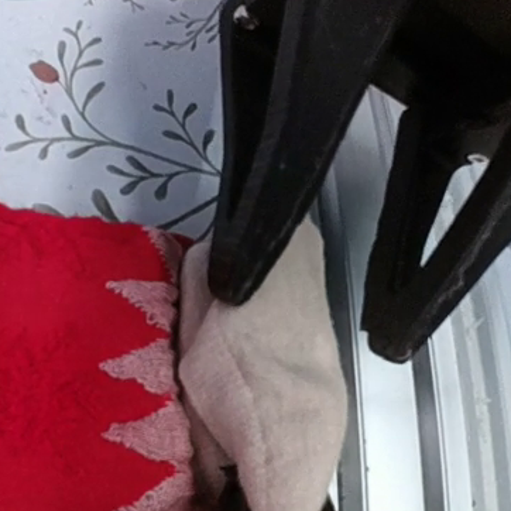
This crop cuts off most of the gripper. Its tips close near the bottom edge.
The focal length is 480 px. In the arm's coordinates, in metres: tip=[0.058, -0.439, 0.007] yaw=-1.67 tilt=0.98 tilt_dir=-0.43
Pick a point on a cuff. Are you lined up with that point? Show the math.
Cuff: pixel (264, 386)
Going straight down, the gripper lands at: (256, 493)
Gap right in the image ≈ -0.011 m
Gap up in the image ≈ 0.020 m
Image right, in the arm's axes = (cos(yaw), sin(yaw)) = (cos(-1.67), sin(-1.67)) = (-0.099, -0.995)
Image up, in the arm's axes = (-sin(yaw), cos(yaw)) = (0.995, -0.099)
Move = gap right × image right + gap up × image up = -0.011 × (-0.099, -0.995) + 0.020 × (0.995, -0.099) = (0.021, 0.009) m
Target = tip + move = (0.058, -0.439) + (0.021, 0.009) = (0.079, -0.430) m
Length of the move = √(0.021² + 0.009²) = 0.023 m
Lined up (within 0.02 m)? 0.023 ≥ 0.02, so no
